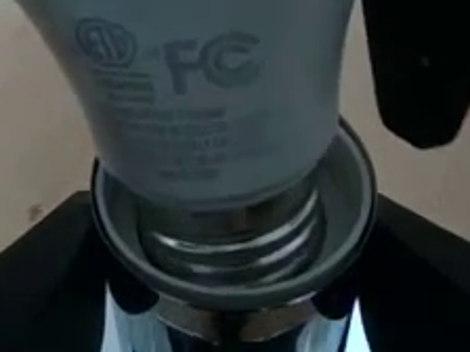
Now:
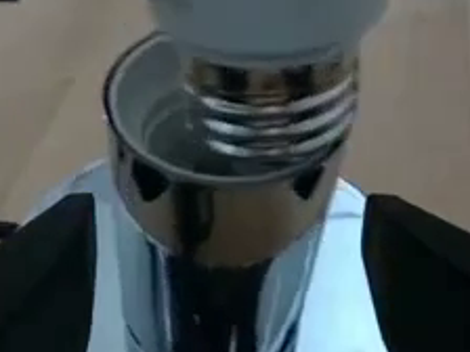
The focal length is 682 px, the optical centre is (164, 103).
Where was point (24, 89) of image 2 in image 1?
[61, 113]
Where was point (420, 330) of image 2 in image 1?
on the gripper
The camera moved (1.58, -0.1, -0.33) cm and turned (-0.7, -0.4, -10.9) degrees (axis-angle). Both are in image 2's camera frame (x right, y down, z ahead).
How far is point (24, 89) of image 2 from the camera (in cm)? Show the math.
In image 1: (61, 113)
Lens distortion: small
Without the rotation = (61, 113) rotated by (0.7, 0.4, 10.9) degrees = (67, 86)
Shift in x = 67 − 24 = 43 px
Pixels from centre = 67 − 164 = -97 px
Depth = (focal length × move right − pixels from centre × move ahead) ÷ shift = (682 × 1.58 − (-97) × (-0.33)) ÷ 43 = (1077.56 − 32.01) ÷ 43 = 1045.55 ÷ 43 = 24.3 cm
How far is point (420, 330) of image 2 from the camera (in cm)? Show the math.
In image 1: it moves with the camera, so can't triangulate
Depth by eye ≈ 8.6 cm
